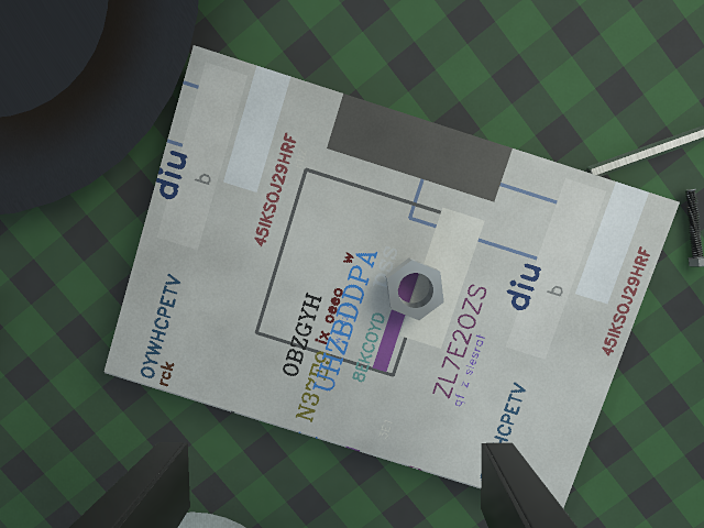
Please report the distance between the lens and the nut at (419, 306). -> 18.8 centimetres
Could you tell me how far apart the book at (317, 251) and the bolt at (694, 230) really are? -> 14.7 centimetres
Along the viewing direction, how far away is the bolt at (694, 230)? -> 20.2 centimetres
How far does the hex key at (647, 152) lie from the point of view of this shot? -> 19.8 centimetres
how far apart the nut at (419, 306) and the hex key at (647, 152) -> 10.7 centimetres
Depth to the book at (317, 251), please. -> 19.5 centimetres
